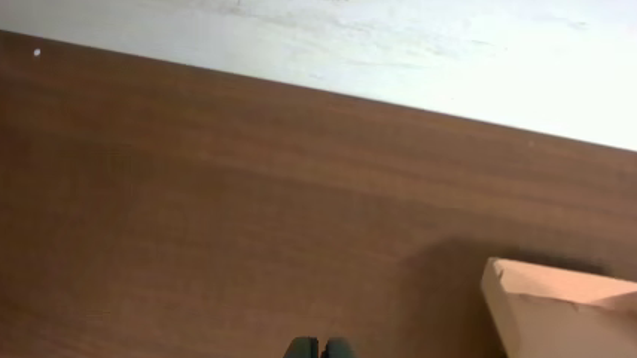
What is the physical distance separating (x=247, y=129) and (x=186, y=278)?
217 millimetres

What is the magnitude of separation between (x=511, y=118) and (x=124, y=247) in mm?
545

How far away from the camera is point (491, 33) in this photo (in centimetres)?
55.4

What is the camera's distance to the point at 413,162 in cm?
66.0

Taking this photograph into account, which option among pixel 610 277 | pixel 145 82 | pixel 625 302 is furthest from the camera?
pixel 145 82

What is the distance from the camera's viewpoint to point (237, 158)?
2.122 ft

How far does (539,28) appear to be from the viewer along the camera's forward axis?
53.6 cm

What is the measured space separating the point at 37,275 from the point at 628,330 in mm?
683

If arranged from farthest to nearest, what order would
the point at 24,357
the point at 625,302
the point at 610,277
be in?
the point at 610,277 → the point at 625,302 → the point at 24,357

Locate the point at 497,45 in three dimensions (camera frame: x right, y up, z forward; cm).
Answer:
(21.2, 15.8, 56.8)

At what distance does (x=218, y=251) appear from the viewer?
0.586m

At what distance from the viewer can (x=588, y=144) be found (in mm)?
693

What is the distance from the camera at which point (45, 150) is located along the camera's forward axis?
63.4cm

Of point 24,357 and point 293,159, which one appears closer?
point 24,357

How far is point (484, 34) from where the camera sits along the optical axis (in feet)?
1.831

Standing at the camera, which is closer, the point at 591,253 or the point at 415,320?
the point at 415,320

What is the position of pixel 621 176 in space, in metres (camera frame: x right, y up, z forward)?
(0.430, 0.004, 0.671)

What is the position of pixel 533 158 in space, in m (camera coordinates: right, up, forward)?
(0.305, 0.030, 0.676)

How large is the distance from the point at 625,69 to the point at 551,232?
218 mm

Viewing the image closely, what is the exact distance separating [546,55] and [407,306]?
341 mm

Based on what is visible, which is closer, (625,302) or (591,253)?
(625,302)

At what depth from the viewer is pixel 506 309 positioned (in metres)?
0.507

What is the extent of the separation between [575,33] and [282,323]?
46.4 cm
